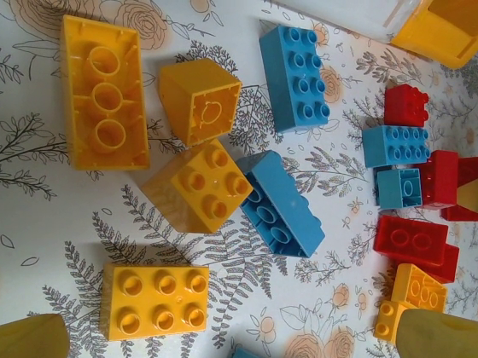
1. Is the blue brick @ column 292, row 63 under 0.8 in across? Answer yes or no.
No
2. Using the blue lego @ column 278, row 212 as the anchor, which vertical direction in the image is the blue brick @ column 292, row 63? Answer up or down.
Up
